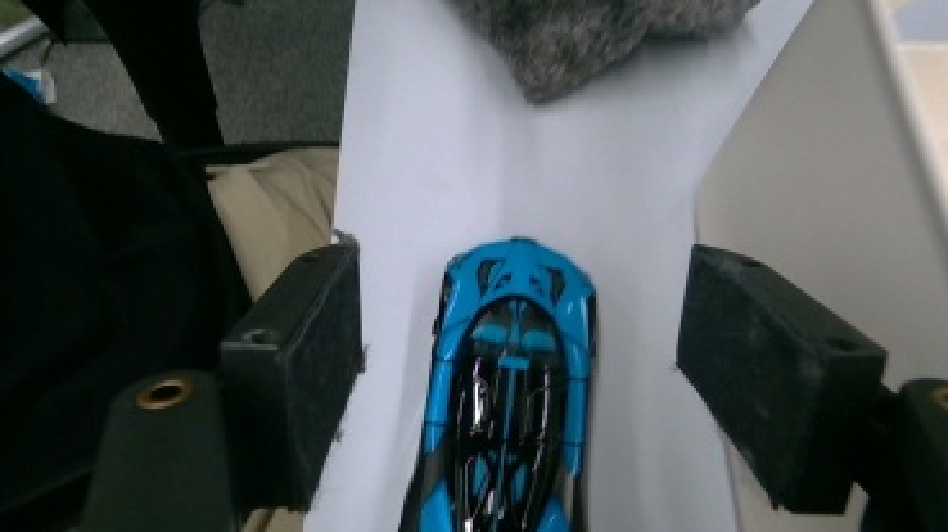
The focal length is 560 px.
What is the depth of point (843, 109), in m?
0.15
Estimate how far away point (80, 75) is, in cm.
117.4
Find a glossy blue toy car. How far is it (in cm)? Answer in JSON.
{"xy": [507, 394], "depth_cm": 21.4}
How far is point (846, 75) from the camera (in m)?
0.15
